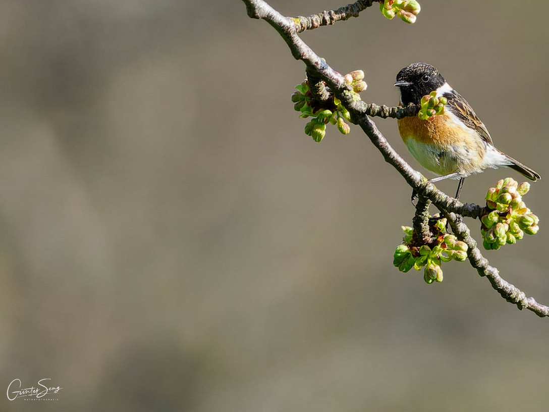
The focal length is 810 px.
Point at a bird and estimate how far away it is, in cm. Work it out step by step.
Pixel: (447, 130)
Opposite edges: (396, 74), (532, 179)
Size in the image = √((532 - 396)² + (179 - 74)²) = 172 px
Physical size ≈ 12.1 cm
Depth = focal length × physical size / size in the image = 810 × 12.1 / 172 = 57.0 cm
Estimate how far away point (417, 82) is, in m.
0.563
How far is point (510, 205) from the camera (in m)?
0.377
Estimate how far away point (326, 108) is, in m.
0.404
